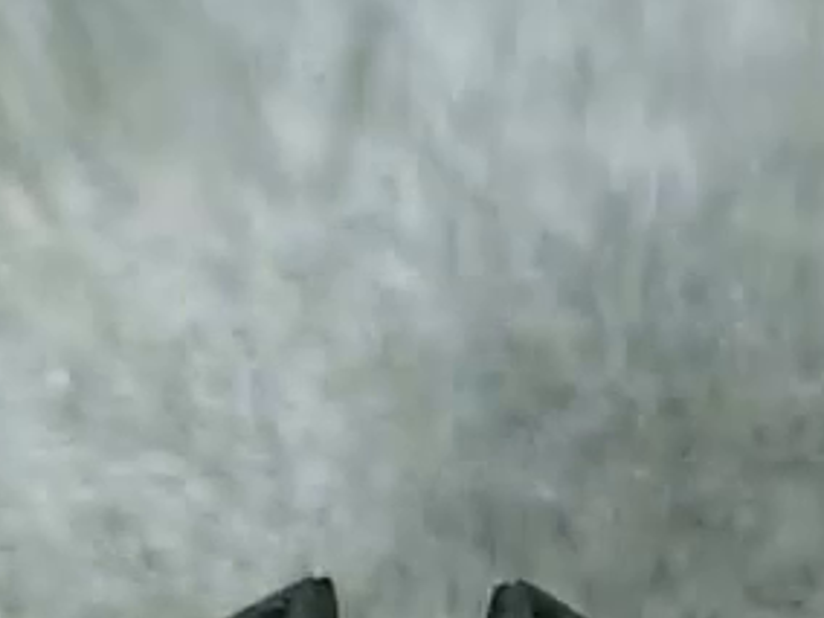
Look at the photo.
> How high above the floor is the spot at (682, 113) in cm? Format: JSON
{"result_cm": 0.0}
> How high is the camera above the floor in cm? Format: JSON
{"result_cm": 16.0}
